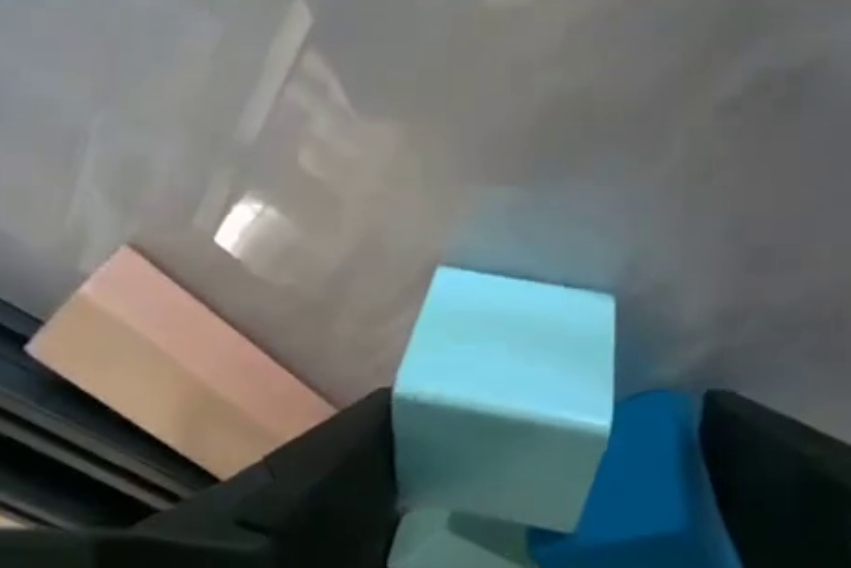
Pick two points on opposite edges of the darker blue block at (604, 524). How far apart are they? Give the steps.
Physical size ~ 3.2 cm
Endpoints: (528, 543), (713, 497)
Apparent size = sqrt((713 - 528)**2 + (543 - 497)**2) = 191 px
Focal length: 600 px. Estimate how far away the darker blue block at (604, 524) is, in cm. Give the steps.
Distance from the camera = focal length * physical size / apparent size = 600 * 3.2 / 191 = 10.1 cm
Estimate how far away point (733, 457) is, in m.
0.09
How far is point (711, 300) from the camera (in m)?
0.10
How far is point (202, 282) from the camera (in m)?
0.12
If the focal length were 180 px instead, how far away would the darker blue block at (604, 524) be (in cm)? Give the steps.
Distance from the camera = focal length * physical size / apparent size = 180 * 3.2 / 191 = 3.0 cm
